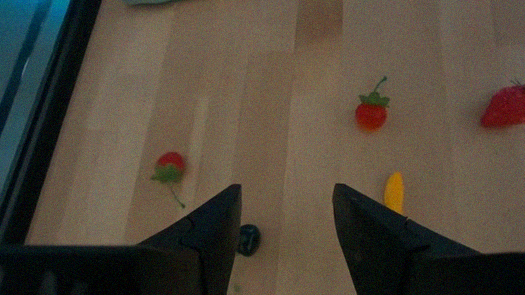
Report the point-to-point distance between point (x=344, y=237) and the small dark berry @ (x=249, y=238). Roughly 5.1 in.
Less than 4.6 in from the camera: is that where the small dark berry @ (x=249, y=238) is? No.
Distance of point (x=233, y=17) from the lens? Roughly 11.6 in.
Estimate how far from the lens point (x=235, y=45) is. Roughly 11.2 in.
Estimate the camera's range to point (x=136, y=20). Roughly 12.3 in.
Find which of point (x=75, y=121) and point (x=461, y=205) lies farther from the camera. Point (x=75, y=121).
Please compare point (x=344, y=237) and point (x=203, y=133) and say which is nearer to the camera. Point (x=344, y=237).
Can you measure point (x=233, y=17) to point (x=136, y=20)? Roughly 4.7 in.
